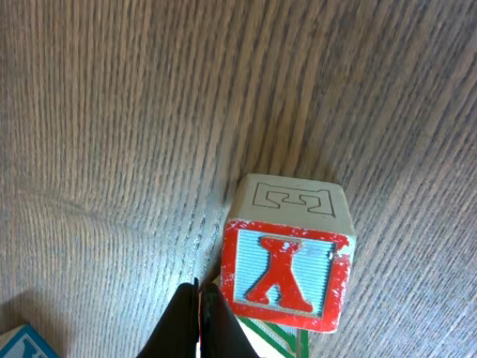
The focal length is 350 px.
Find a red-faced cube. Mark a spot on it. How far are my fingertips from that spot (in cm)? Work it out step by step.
Where the fingertips would meet: pixel (198, 299), depth ≈ 9.5 cm
Red-faced cube: pixel (289, 232), depth ≈ 8.0 cm
Forward = object depth - fingertip depth = 8.0 - 9.5 = -1.5 cm
Right of the fingertips ≈ 2.1 cm
Down from the fingertips ≈ -2.1 cm
Straight-line distance = √(forward² + right² + down²) = √((-1.5)² + 2.1² + (-2.1)²) = 3.3 cm
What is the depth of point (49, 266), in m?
0.149
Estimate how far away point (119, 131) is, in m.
0.117
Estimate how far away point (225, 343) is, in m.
0.062
